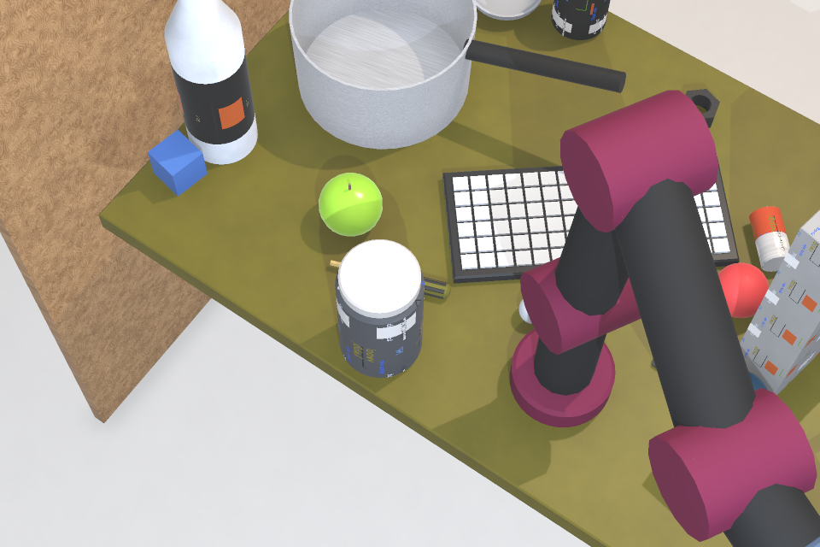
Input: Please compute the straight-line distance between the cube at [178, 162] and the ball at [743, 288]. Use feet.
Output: ~2.0 ft
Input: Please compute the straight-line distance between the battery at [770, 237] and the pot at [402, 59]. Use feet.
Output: ~1.5 ft
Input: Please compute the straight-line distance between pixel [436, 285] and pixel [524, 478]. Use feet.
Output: ~0.7 ft
